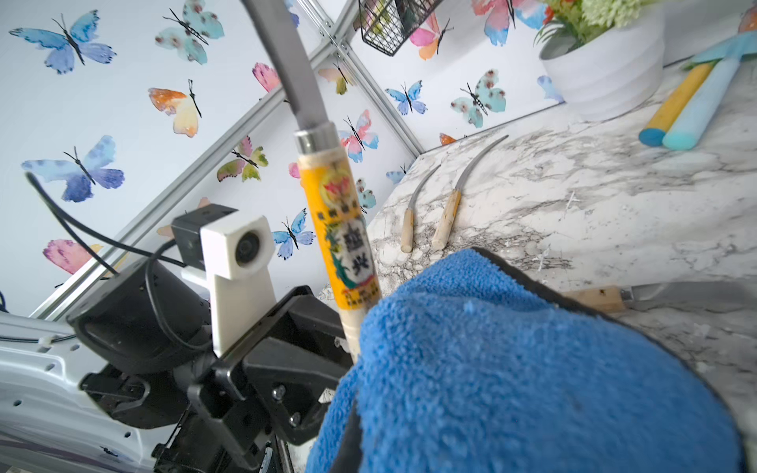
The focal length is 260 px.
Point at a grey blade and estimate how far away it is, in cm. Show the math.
Pixel: (479, 156)
Edges: (455, 188), (498, 139)
Size in the image = sqrt((498 - 455)^2 + (188 - 139)^2) = 65 px
Physical size: about 14.0 cm
Distance from the camera = focal length * physical size / size in the image = 260 * 14.0 / 65 = 56.0 cm
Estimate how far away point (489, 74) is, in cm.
56.5
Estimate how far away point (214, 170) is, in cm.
63.4
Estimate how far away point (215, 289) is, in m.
0.14
